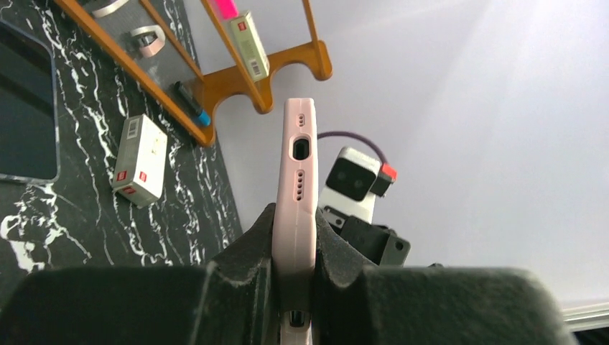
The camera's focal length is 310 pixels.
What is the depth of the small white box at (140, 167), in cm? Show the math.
Physical size ≈ 12.0 cm
Opposite edges: (133, 203), (150, 120)
Size in pixels = √((150 − 133)² + (203 − 120)²) = 85 px
Depth = focal length × physical size ÷ size in pixels = 310 × 12.0 ÷ 85 = 43.8 cm
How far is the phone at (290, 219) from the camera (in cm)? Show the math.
Physical size ≈ 1.3 cm
Opposite edges: (273, 219), (315, 221)
Size in pixels = √((315 − 273)² + (221 − 219)²) = 42 px
Depth = focal length × physical size ÷ size in pixels = 310 × 1.3 ÷ 42 = 9.6 cm
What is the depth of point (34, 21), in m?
0.328
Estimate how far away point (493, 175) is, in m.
0.729
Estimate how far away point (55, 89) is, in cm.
31.8
